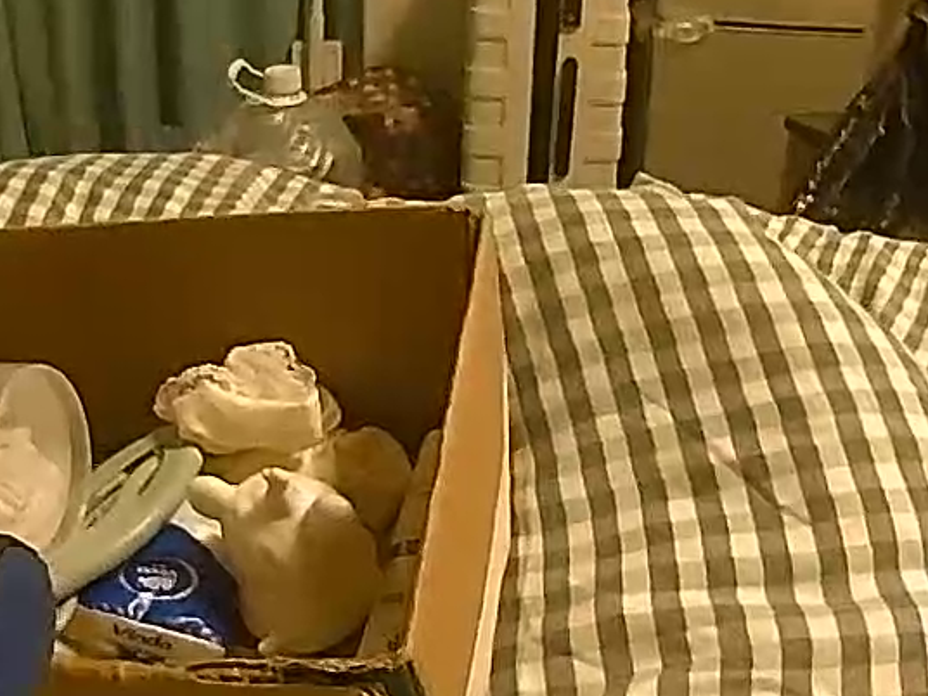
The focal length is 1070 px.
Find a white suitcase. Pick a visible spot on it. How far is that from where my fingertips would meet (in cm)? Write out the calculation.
Where the fingertips would meet: at (510, 531), depth ≈ 12.9 cm
White suitcase: at (546, 73), depth ≈ 179.7 cm
Forward = object depth - fingertip depth = 179.7 - 12.9 = 166.8 cm
Right of the fingertips ≈ 7.5 cm
Down from the fingertips ≈ -31.5 cm
Distance = sqrt(forward^2 + right^2 + down^2) = sqrt(166.8^2 + 7.5^2 + (-31.5)^2) = 169.9 cm
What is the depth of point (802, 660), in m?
0.29
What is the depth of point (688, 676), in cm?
29.5
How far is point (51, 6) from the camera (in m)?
2.16
